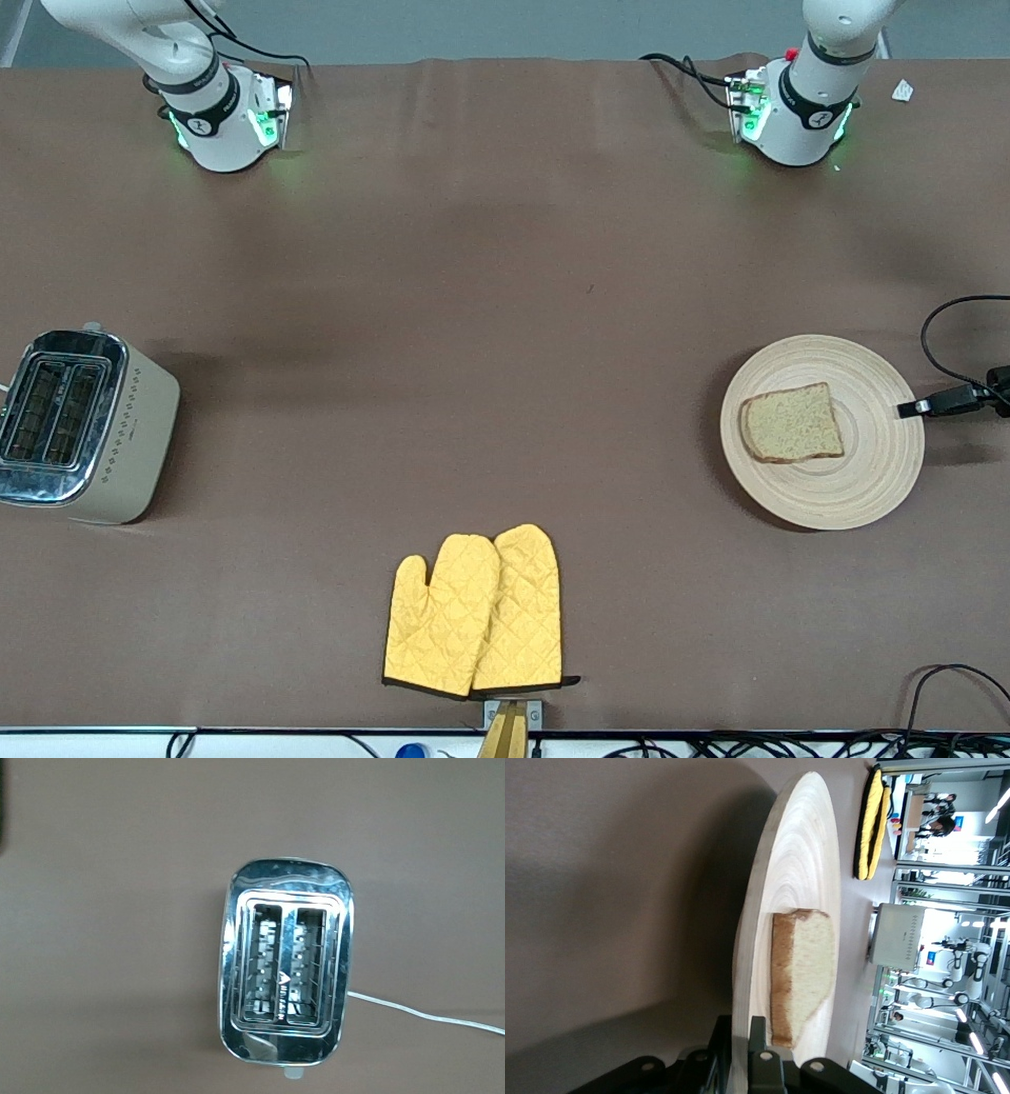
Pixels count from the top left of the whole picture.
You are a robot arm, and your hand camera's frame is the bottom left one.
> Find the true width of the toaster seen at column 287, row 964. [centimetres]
About 15.4 centimetres.
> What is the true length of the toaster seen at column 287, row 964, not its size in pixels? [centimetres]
About 24.9 centimetres.
